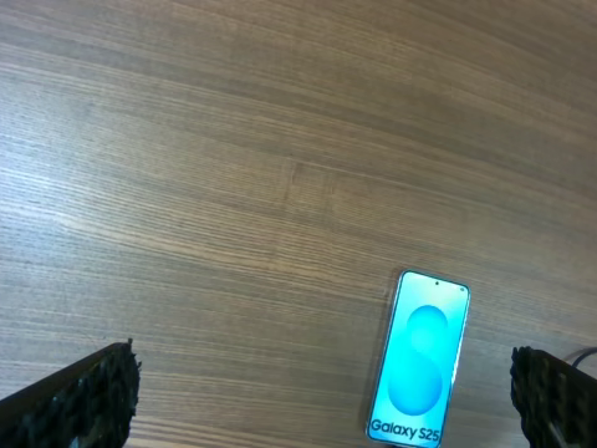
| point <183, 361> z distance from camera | 318 millimetres |
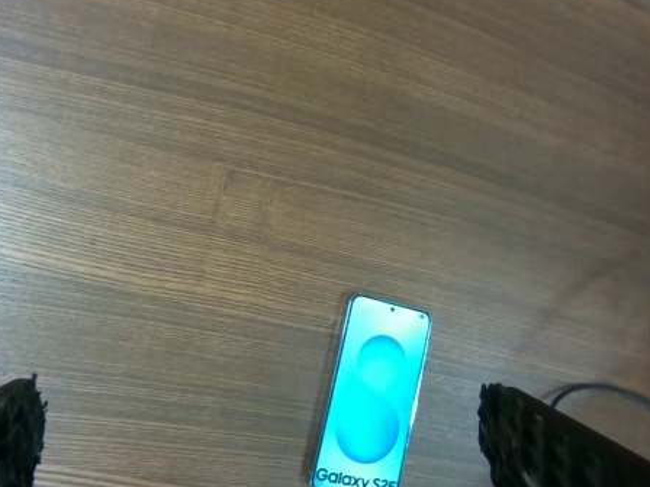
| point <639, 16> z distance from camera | 520 millimetres |
